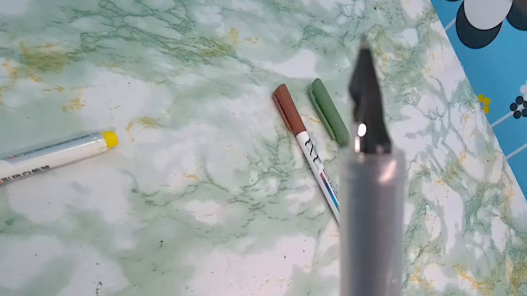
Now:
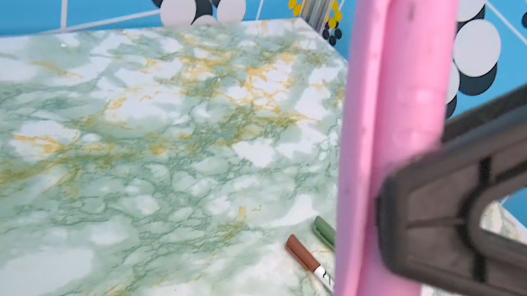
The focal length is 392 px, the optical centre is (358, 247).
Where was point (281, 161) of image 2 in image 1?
[294, 2]
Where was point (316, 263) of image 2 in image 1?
[302, 127]
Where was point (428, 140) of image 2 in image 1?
moved
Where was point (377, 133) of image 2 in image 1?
moved
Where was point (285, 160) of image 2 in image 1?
[299, 4]
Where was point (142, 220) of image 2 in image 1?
out of view
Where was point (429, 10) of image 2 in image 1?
moved
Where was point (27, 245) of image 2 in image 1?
out of view
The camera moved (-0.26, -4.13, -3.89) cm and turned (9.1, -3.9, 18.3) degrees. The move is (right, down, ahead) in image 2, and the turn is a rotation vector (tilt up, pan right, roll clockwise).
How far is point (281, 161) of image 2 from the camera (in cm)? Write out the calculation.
Same point in image 1: (294, 2)
Lens distortion: small, but non-square pixels can throw off triangulation
Depth by eye ≈ 45.8 cm
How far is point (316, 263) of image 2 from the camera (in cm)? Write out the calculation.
Same point in image 1: (302, 127)
Lens distortion: small, but non-square pixels can throw off triangulation
Depth by eye ≈ 38.2 cm
